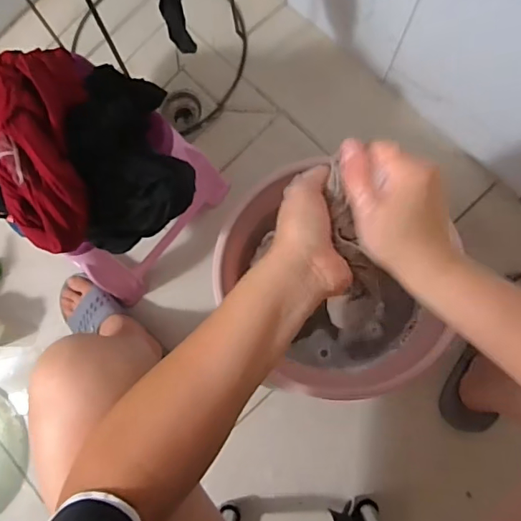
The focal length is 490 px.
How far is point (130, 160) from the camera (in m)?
0.499
